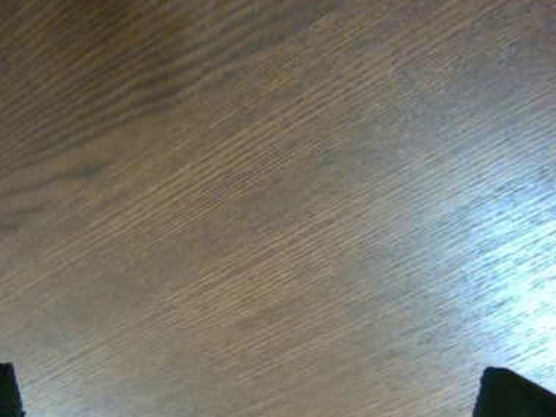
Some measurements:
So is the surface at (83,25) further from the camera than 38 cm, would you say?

nope

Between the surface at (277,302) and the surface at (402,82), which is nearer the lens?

the surface at (402,82)

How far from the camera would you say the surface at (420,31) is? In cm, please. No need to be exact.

approx. 19 cm

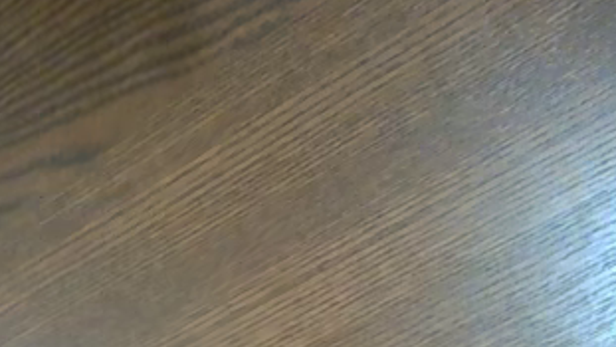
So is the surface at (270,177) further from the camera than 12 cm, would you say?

yep

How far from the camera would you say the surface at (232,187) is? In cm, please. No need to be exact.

approx. 22 cm

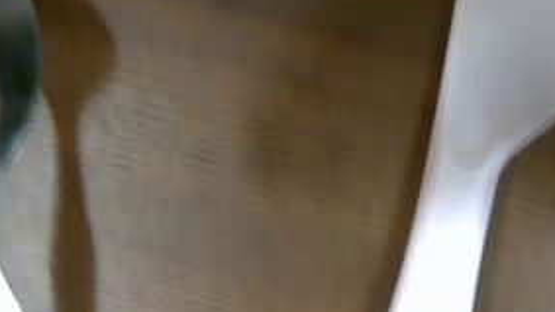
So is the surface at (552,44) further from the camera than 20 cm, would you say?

nope

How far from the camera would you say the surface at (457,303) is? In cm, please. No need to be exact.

approx. 12 cm

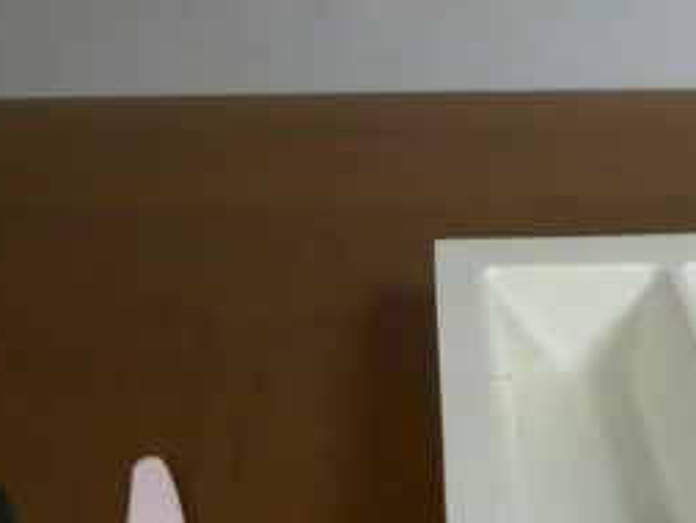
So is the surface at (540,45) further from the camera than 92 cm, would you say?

nope

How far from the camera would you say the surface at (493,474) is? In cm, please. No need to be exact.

approx. 26 cm

